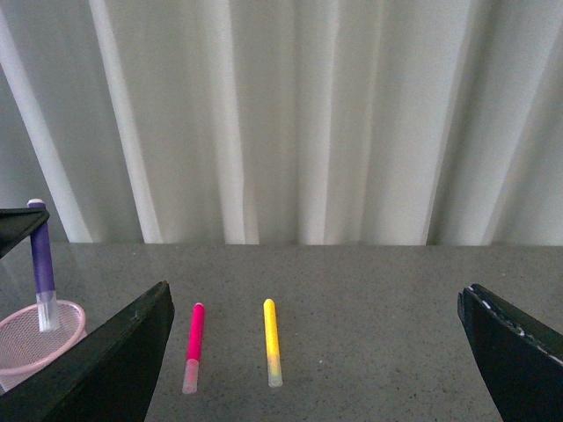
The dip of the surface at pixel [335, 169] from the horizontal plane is 89°.
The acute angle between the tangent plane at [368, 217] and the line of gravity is 3°.
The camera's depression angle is 28°.
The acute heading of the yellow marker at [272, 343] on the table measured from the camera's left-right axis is 85°.
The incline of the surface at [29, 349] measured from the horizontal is 53°.
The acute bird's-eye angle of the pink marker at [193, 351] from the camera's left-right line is 84°.
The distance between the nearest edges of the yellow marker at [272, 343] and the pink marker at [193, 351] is 8.0 cm.
